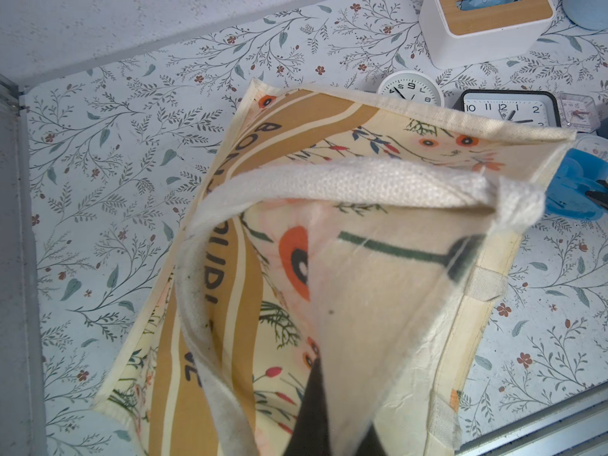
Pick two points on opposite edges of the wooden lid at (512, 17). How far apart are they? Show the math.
Real size ~ 15.7 cm
Opposite edges: (445, 17), (550, 17)
Apparent size = 550 - 445 = 105 px
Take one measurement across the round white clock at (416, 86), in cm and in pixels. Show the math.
Real size ~ 9.1 cm
Opposite edges: (383, 80), (441, 91)
Apparent size = sqrt((441 - 383)**2 + (91 - 80)**2) = 59 px
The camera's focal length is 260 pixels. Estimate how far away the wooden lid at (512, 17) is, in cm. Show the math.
Distance = focal length * real size / apparent size = 260 * 15.7 / 105 = 38.9 cm
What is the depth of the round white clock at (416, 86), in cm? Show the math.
Distance = focal length * real size / apparent size = 260 * 9.1 / 59 = 40.1 cm
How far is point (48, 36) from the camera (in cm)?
40.8
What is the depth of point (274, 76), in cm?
44.0
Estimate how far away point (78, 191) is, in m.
0.400
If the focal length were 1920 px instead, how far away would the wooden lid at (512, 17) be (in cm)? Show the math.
Distance = focal length * real size / apparent size = 1920 * 15.7 / 105 = 287.1 cm
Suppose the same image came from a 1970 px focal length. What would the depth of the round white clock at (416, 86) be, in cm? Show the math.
Distance = focal length * real size / apparent size = 1970 * 9.1 / 59 = 303.8 cm
